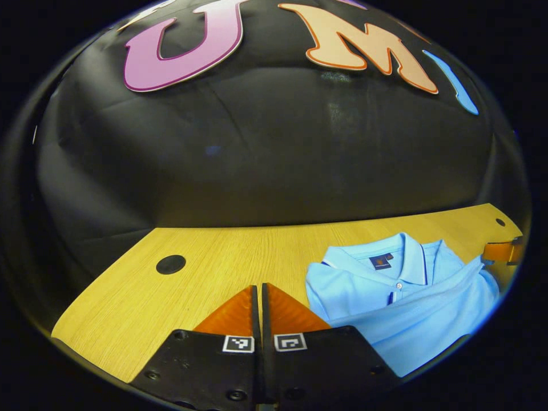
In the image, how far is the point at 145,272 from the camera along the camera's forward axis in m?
0.215

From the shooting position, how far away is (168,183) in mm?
293

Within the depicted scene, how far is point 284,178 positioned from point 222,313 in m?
0.240

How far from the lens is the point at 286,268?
0.747 feet

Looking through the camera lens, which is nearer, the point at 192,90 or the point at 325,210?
the point at 192,90

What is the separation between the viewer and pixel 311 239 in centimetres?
28.8

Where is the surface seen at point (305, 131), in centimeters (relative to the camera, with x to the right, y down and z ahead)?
(5.1, -12.9, 25.6)

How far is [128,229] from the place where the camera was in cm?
32.7

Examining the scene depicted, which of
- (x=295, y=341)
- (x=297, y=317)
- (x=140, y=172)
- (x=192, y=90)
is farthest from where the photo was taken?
(x=140, y=172)

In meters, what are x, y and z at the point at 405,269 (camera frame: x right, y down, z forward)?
(0.178, 0.094, 0.183)

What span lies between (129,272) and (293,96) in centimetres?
41.0

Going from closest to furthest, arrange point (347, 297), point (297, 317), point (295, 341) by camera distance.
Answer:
point (295, 341)
point (297, 317)
point (347, 297)

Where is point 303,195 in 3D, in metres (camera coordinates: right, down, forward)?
(0.051, -0.019, 0.305)

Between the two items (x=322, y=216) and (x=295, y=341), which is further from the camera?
(x=322, y=216)

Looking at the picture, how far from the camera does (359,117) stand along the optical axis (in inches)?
9.52

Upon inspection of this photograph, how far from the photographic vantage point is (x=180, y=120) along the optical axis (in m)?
0.241

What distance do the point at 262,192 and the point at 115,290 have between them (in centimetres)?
30.7

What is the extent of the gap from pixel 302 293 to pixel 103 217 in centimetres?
46.1

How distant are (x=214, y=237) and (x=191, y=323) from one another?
19.0cm

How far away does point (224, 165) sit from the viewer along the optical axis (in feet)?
0.921

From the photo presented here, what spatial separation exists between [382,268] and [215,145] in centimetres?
32.3

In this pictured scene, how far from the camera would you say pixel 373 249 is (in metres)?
0.242

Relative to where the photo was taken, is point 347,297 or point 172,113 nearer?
point 347,297
